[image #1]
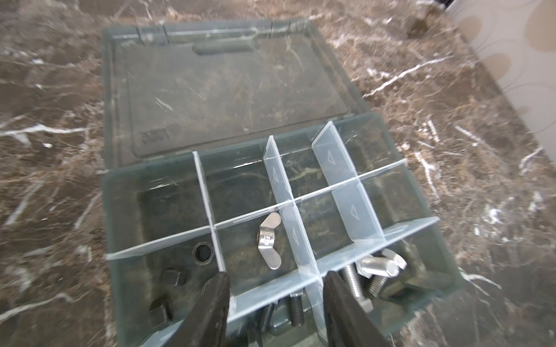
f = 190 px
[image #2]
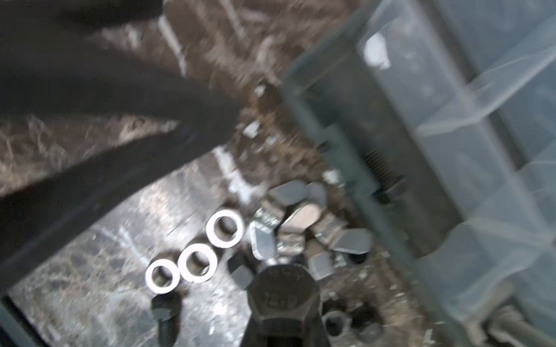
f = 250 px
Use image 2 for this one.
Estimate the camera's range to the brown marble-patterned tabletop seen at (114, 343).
7 inches

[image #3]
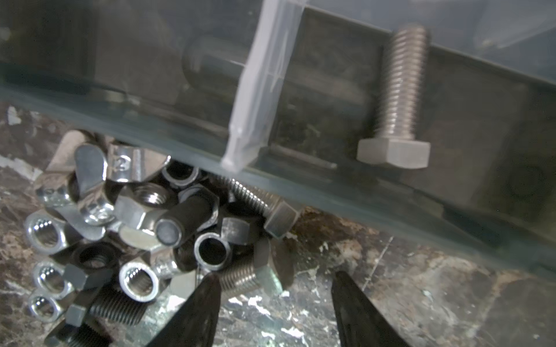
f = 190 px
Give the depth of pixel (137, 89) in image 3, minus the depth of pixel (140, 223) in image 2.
-3 inches

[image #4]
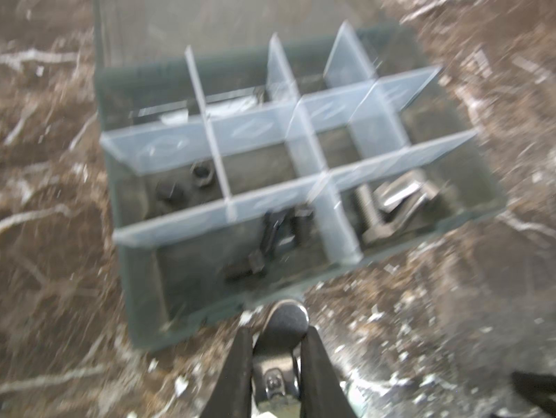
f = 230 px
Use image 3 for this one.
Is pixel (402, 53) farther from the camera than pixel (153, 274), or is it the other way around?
Pixel (153, 274)

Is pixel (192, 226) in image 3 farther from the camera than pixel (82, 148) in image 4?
No

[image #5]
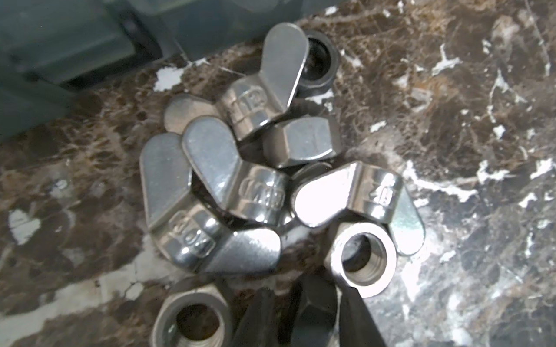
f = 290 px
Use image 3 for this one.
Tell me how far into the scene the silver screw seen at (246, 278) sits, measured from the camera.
4 inches

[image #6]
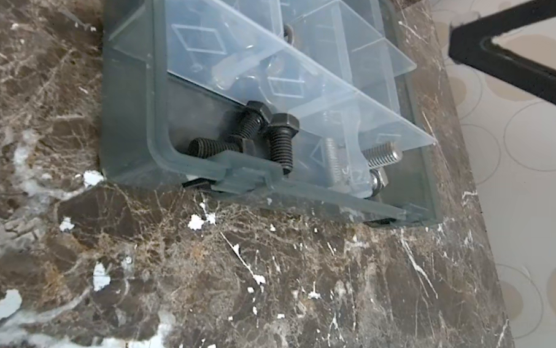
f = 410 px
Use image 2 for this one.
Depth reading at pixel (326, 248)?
6 inches

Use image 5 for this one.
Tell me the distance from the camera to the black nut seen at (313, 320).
4 inches

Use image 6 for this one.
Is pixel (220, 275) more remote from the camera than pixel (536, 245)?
No

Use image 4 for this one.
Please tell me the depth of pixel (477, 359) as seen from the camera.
8 inches

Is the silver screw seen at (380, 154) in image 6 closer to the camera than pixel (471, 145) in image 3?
No

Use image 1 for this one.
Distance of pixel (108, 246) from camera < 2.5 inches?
No

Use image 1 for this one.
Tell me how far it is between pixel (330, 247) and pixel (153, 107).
10 inches

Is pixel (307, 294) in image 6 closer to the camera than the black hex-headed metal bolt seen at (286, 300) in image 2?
No

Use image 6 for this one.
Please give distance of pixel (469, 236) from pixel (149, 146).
22 inches

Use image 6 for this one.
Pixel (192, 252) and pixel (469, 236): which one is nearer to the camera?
Pixel (192, 252)

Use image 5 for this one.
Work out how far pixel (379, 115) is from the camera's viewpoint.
4 inches

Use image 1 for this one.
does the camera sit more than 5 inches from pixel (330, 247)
Yes

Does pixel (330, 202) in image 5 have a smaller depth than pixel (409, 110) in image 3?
No

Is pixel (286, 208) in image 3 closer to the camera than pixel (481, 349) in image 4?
Yes

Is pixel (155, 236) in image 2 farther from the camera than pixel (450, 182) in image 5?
Yes

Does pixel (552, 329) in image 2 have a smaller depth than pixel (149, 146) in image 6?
No

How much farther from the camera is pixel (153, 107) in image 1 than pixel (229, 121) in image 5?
6 inches

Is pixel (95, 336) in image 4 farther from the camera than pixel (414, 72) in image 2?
Yes

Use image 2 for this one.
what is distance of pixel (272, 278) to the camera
3 inches

